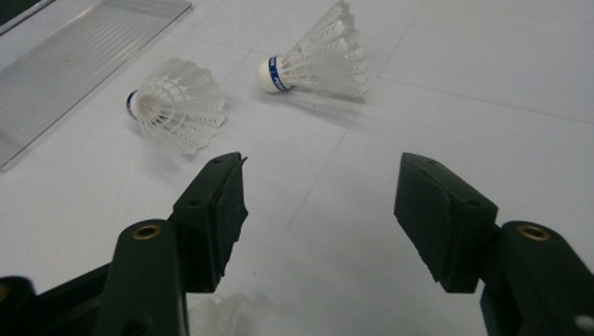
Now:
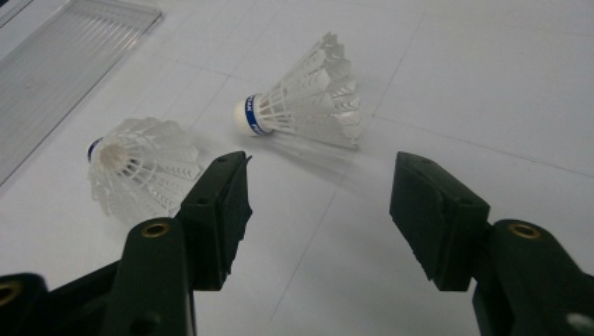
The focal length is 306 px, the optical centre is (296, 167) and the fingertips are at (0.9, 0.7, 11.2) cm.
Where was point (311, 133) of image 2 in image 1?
[325, 86]
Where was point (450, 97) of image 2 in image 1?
[446, 64]
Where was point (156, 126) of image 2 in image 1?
[191, 75]
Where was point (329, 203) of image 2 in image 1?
[340, 140]
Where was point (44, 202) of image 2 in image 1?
[79, 148]
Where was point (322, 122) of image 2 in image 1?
[335, 76]
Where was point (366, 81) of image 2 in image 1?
[372, 52]
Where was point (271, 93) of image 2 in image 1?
[291, 51]
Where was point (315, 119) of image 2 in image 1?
[329, 73]
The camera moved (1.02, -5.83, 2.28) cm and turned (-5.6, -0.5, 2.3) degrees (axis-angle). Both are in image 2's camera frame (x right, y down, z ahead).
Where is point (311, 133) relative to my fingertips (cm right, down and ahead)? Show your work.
Same point in image 1: (325, 86)
Lens distortion: small
Without the rotation = (325, 86) rotated by (5.6, 0.5, -2.3) degrees = (325, 52)
Parallax in y = 52 − 133 = -81 px
Pixels from centre = 52 − 167 = -115 px
Depth = (focal length × move down − pixels from centre × move ahead) ÷ parallax = (306 × (-5.83) − (-115) × 2.28) ÷ (-81) = (-1783.98 − (-262.2)) ÷ (-81) = -1521.78 ÷ (-81) = 18.8 cm
Right of the camera = (x − centre x) × depth ÷ focal length = (311 − 296) × 18.8 ÷ 306 = 0.9 cm
Down from the camera = (y − centre y) × depth ÷ focal length = (133 − 167) × 18.8 ÷ 306 = -2.1 cm
Offset = (right, down, depth) − fingertips = (0.9, -2.1, 18.8) − (0.9, 0.7, 11.2) = (0.0, -2.8, 7.6) cm
Between the fingers? no
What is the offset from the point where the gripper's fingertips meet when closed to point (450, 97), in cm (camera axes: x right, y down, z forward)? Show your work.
Same point in image 1: (446, 64)
Lens distortion: small
Without the rotation = (446, 64) rotated by (5.6, 0.5, -2.3) degrees = (450, 23)
Parallax in y = 23 − 97 = -74 px
Pixels from centre = 23 − 167 = -144 px
Depth = (focal length × move down − pixels from centre × move ahead) ÷ parallax = (306 × (-5.83) − (-144) × 2.28) ÷ (-74) = (-1783.98 − (-328.32)) ÷ (-74) = -1455.66 ÷ (-74) = 19.7 cm
Right of the camera = (x − centre x) × depth ÷ focal length = (450 − 296) × 19.7 ÷ 306 = 9.9 cm
Down from the camera = (y − centre y) × depth ÷ focal length = (97 − 167) × 19.7 ÷ 306 = -4.5 cm
Offset = (right, down, depth) − fingertips = (9.9, -4.5, 19.7) − (0.9, 0.7, 11.2) = (9.0, -5.2, 8.5) cm
Between the fingers? no
